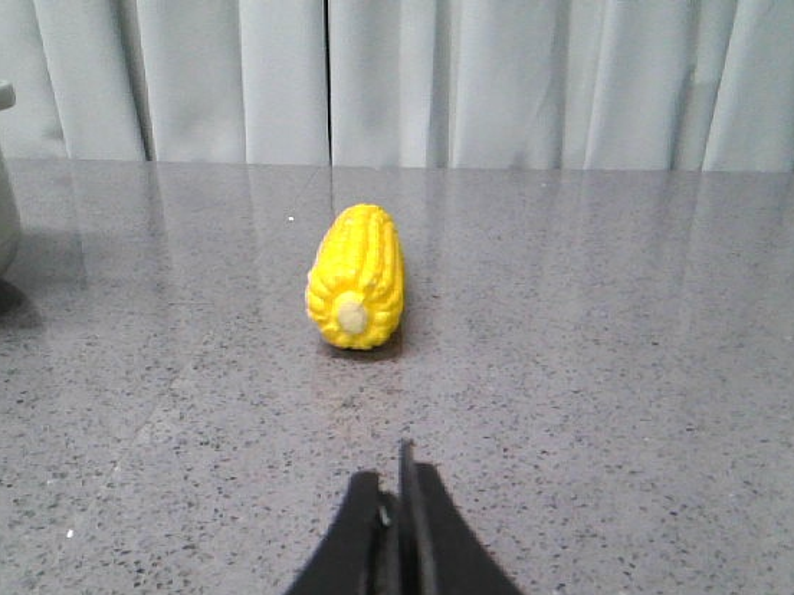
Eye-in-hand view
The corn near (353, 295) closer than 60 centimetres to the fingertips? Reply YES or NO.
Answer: YES
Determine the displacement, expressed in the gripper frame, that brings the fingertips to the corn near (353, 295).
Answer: left by 1.9 centimetres, down by 3.2 centimetres and forward by 22.0 centimetres
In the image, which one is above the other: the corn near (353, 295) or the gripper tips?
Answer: the corn near (353, 295)
